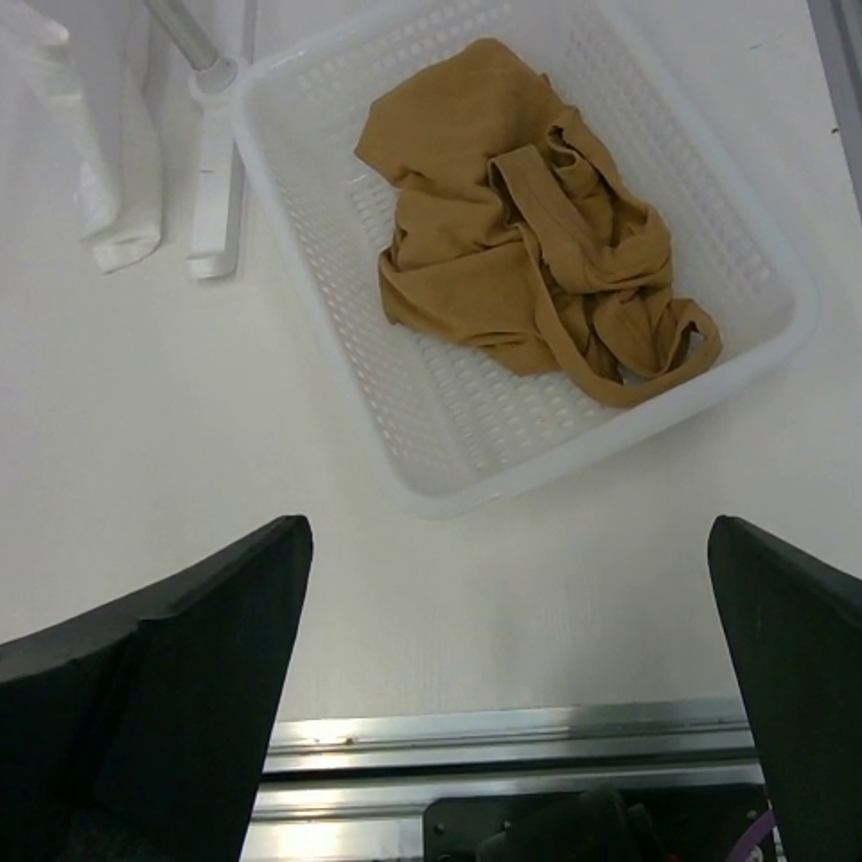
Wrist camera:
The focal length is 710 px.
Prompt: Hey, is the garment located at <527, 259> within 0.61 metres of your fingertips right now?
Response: yes

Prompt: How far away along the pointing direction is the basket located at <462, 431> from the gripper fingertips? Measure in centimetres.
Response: 23.9

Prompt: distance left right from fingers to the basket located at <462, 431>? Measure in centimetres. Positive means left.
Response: 3.4

